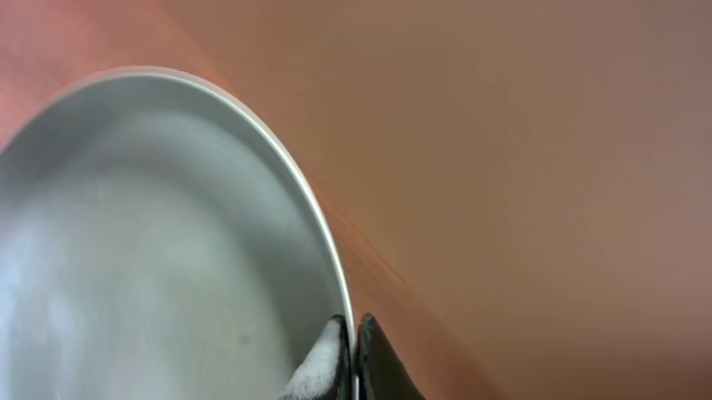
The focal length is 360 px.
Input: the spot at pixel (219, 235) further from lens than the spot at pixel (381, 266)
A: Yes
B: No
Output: B
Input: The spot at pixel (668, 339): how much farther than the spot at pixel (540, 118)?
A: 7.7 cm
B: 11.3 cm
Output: B
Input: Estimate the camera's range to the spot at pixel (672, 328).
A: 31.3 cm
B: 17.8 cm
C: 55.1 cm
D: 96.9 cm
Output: C
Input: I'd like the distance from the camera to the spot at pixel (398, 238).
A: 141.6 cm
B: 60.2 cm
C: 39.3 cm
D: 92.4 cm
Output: B
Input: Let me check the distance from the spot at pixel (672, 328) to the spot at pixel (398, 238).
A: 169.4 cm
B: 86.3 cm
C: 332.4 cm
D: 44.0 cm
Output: D
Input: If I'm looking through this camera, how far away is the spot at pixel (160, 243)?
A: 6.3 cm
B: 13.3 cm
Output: B
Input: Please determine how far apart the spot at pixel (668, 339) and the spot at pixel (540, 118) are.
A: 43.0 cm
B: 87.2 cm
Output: A
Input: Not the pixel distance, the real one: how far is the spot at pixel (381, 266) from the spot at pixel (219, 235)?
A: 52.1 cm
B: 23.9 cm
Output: A
